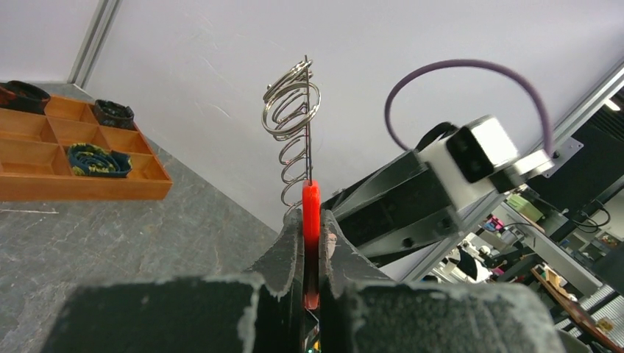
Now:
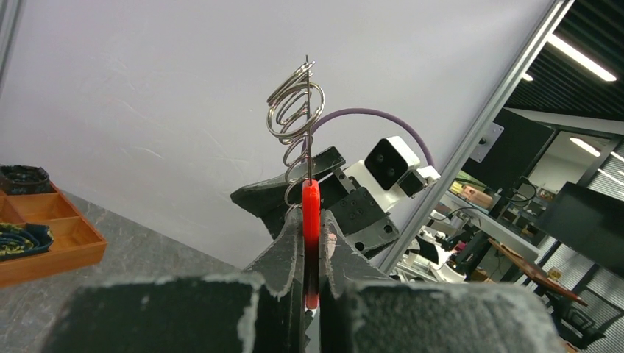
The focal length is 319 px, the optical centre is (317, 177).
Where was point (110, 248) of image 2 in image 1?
[173, 190]
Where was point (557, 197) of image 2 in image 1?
[622, 245]
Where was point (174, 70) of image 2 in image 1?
[256, 36]
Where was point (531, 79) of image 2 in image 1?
[617, 108]
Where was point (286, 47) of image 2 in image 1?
[367, 26]
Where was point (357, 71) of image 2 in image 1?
[435, 60]
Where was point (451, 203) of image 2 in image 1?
[505, 216]
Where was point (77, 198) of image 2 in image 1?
[151, 142]
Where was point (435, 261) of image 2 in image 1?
[473, 277]
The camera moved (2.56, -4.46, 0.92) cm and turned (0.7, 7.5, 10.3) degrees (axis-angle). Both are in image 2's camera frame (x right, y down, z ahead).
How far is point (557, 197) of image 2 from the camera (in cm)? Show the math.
In image 1: (622, 245)
Lens distortion: small
Without the rotation = (622, 245) rotated by (-0.7, -7.5, -10.3) degrees = (558, 195)
Shift in y = 195 - 197 = -2 px, too small to triangulate
Depth: about 402.9 cm
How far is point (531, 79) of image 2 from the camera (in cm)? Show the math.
In image 1: (617, 108)
Lens distortion: small
Without the rotation = (617, 108) rotated by (-0.7, -7.5, -10.3) degrees = (532, 75)
Shift in y = 75 - 79 = -4 px, too small to triangulate
Depth: about 413.7 cm
